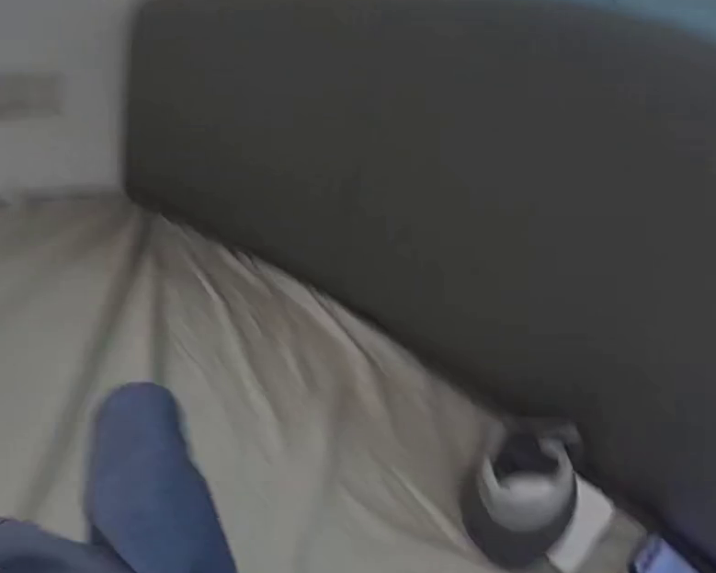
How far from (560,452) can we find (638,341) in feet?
0.50

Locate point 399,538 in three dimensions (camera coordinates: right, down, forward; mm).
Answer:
(45, 205, 409)

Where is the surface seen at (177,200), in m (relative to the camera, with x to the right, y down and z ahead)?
(-0.357, -0.184, 1.020)

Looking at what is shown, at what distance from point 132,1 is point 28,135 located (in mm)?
413

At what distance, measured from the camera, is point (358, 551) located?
0.39 meters

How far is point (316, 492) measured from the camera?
435mm

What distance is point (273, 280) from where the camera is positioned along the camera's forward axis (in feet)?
2.74

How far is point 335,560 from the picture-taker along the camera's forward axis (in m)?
0.37

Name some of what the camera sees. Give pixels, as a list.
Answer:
- blue shirt (154, 496)

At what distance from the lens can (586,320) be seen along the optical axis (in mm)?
546

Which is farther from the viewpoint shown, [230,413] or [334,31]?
[334,31]

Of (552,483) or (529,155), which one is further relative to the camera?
(529,155)

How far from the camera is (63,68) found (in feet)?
3.30

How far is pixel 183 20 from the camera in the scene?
2.986 feet

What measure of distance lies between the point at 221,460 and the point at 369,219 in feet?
1.30

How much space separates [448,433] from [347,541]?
0.717ft

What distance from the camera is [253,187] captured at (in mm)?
864

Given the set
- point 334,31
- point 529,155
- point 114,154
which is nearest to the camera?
point 529,155
